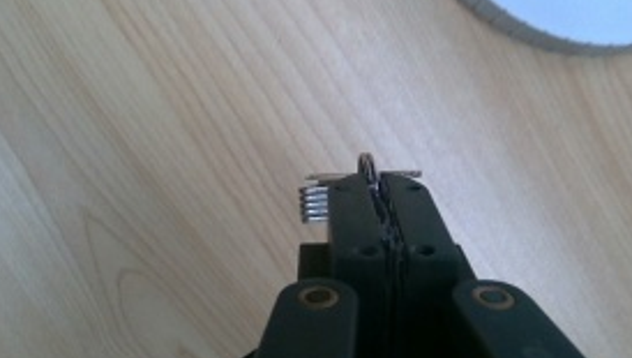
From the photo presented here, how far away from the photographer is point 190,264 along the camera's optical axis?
0.218 meters

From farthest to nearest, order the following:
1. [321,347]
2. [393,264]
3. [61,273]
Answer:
[61,273], [393,264], [321,347]

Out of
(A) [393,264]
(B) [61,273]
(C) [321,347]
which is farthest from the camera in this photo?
(B) [61,273]

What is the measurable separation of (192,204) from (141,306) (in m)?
0.049

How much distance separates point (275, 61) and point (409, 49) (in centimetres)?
6.0

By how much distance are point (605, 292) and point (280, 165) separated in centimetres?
16.0

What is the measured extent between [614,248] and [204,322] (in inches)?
7.44

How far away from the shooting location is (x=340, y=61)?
8.75 inches

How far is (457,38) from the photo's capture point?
0.224 m

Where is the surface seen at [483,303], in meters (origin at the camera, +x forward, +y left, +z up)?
(0.069, -0.023, -0.017)

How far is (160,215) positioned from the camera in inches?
8.57

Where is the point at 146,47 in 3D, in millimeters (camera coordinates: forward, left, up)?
(219, 73, 57)

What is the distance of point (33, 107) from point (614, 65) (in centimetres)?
26.0

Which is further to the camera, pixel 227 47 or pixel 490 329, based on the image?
pixel 227 47

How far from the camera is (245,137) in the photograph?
220 mm

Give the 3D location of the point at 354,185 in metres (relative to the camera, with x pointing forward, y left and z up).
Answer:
(0.114, -0.009, -0.002)

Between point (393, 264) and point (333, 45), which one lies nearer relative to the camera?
point (393, 264)

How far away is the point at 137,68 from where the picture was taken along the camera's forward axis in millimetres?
219

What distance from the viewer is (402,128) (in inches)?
8.77

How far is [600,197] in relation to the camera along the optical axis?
0.226m

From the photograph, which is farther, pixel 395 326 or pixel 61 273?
pixel 61 273

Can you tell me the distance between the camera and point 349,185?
11.4 centimetres

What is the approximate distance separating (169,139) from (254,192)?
0.142ft
